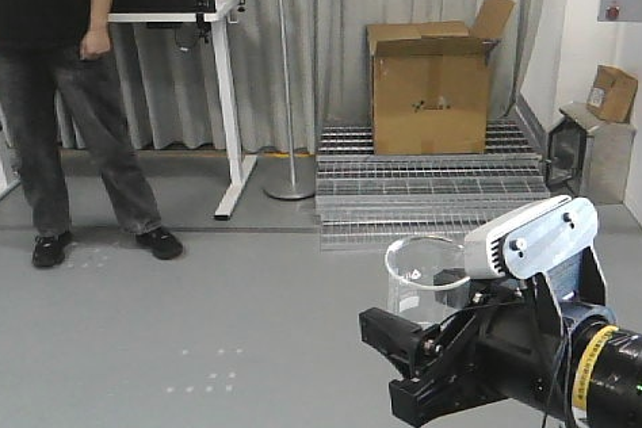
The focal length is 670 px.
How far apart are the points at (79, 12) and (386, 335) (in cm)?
219.2
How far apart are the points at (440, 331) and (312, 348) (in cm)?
176.8
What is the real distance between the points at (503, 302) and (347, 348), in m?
1.759
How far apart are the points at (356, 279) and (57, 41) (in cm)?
126.7
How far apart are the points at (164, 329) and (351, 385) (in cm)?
68.6
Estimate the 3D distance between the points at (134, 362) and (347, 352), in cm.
64.9
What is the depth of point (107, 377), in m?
1.958
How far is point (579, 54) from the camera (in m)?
3.252
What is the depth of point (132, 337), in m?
2.180
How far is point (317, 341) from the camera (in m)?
2.118
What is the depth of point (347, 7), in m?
3.284
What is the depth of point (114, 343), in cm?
215.5
